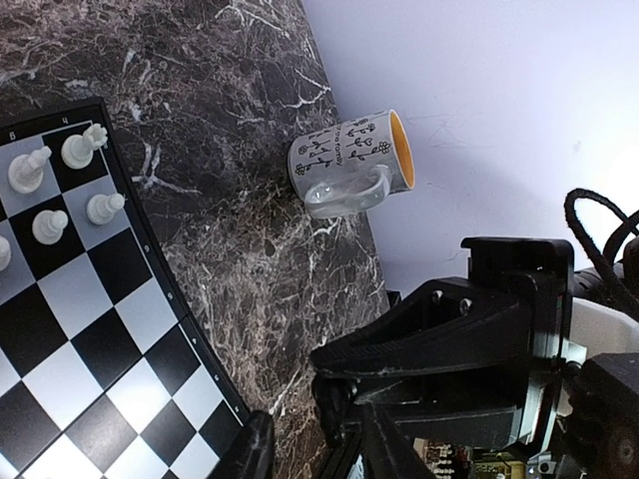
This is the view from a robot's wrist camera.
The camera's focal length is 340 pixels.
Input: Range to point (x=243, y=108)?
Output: 0.307 m
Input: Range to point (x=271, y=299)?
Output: 0.305 m
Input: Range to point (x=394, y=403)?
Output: 0.118 m
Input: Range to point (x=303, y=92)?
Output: 0.430 m
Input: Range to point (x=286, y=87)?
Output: 0.388 m
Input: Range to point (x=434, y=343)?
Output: 0.107 m
